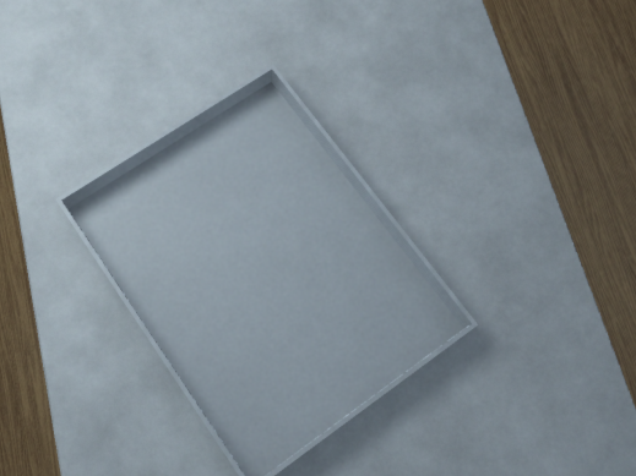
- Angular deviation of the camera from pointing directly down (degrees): 17
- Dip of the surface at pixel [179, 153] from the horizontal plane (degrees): 0
